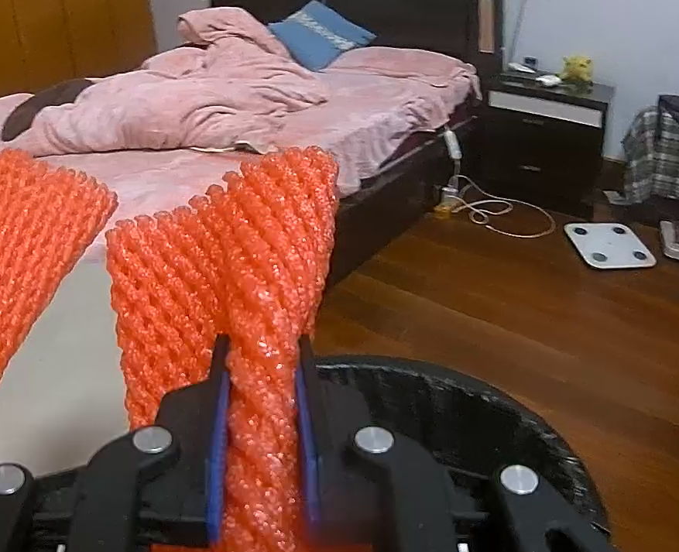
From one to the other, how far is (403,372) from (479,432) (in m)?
0.083

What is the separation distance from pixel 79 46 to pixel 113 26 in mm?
336

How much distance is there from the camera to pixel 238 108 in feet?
3.838

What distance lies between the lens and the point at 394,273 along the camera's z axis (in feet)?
4.761

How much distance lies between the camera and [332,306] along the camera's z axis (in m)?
1.330

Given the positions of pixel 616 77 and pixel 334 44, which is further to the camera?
pixel 334 44

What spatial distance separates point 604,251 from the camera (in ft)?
4.809

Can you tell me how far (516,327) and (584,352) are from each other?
0.681 feet

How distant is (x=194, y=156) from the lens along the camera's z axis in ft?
3.586

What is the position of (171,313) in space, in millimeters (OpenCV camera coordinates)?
(-50, 12, 136)

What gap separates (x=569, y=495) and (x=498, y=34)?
2017 millimetres

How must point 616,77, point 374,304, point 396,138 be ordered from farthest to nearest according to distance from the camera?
1. point 616,77
2. point 396,138
3. point 374,304

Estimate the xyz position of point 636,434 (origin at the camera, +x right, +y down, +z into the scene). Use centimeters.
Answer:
(68.6, 36.6, 87.9)

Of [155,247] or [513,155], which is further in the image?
[513,155]

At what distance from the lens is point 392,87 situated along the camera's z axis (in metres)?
1.636

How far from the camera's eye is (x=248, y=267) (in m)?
0.128

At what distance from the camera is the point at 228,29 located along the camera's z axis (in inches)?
61.21

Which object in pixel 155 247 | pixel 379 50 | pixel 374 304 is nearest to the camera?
pixel 155 247

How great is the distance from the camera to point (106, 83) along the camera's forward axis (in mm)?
1173

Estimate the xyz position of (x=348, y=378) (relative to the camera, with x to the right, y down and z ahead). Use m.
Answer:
(0.009, 0.087, 0.400)

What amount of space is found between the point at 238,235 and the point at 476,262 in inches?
56.21

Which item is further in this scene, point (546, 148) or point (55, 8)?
point (55, 8)

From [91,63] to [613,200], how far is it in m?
3.469
